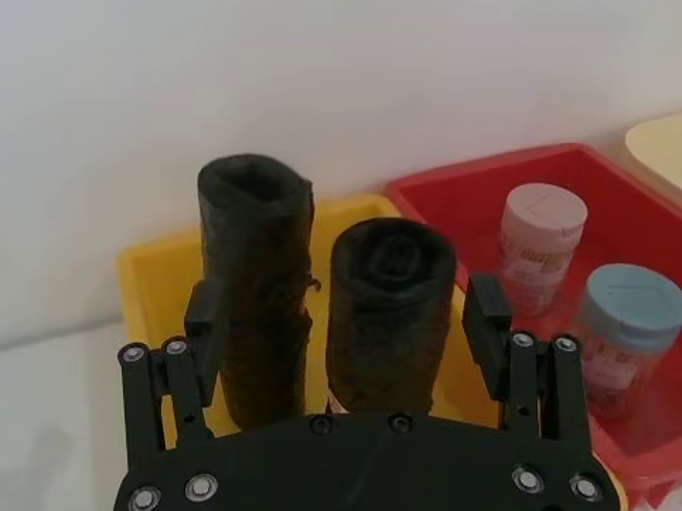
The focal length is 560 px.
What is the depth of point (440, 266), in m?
0.192
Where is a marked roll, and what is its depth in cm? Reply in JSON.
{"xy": [253, 296], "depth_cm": 24.7}
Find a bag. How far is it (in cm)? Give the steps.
Pixel: (386, 323)
Edges: (329, 313), (452, 319)
Apparent size = √((452 − 329)² + (319 − 313)²) = 123 px
Actual size ≈ 4.4 cm
Distance from the camera = focal length × actual size / apparent size = 560 × 4.4 / 123 = 20.0 cm
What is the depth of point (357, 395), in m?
0.210
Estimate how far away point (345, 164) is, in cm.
38.6
